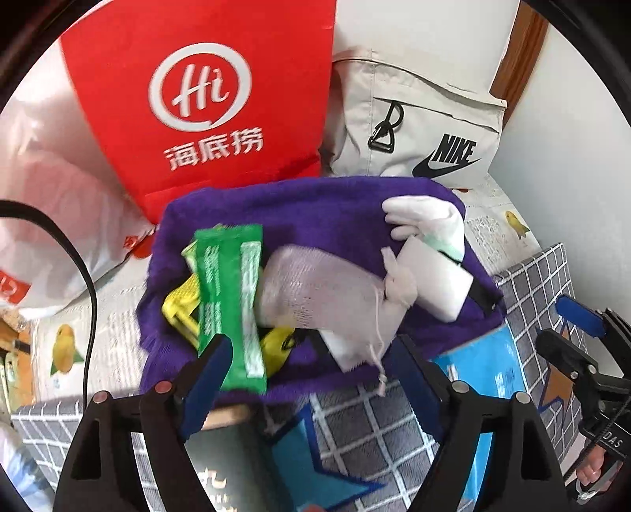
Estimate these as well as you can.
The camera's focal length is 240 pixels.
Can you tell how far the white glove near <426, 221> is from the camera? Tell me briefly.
The range from the camera to the white glove near <426, 221> is 234 millimeters.
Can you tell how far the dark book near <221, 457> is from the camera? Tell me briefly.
The range from the camera to the dark book near <221, 457> is 114 millimeters.
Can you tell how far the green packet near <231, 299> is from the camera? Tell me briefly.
The range from the camera to the green packet near <231, 299> is 170 millimeters.
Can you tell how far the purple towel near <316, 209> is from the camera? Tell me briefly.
The range from the camera to the purple towel near <316, 209> is 276 millimeters.
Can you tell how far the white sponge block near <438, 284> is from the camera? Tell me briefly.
The range from the camera to the white sponge block near <438, 284> is 204 millimeters.
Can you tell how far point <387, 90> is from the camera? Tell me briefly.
The range from the camera to point <387, 90> is 204 millimeters.
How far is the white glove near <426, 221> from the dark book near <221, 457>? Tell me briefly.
distance from the white glove near <426, 221> to the dark book near <221, 457> is roughly 277 millimeters
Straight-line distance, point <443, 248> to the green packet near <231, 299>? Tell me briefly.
The green packet near <231, 299> lies at a distance from point <443, 248> of about 215 millimeters.
